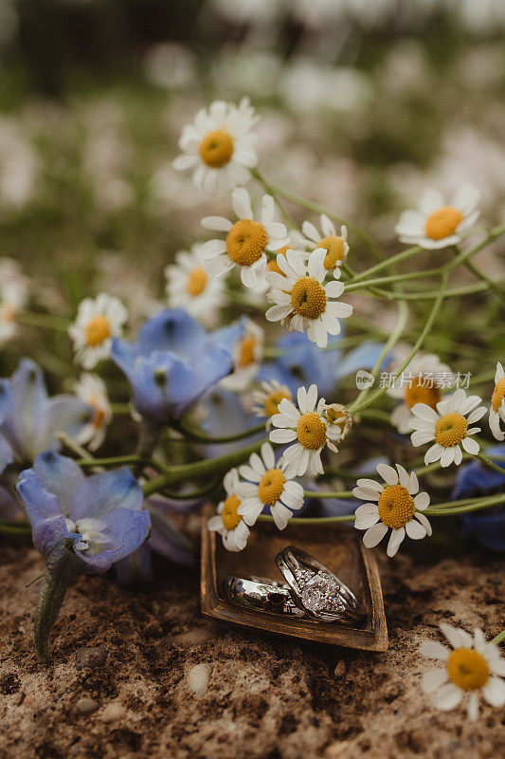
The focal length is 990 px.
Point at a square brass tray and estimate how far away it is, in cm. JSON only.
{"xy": [263, 564], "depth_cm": 23.3}
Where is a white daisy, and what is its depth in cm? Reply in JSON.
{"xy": [391, 508], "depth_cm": 21.1}
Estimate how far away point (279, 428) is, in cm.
21.7
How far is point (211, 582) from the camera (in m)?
0.23
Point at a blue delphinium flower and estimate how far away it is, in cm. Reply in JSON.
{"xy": [77, 527], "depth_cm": 21.9}
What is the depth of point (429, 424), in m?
0.21
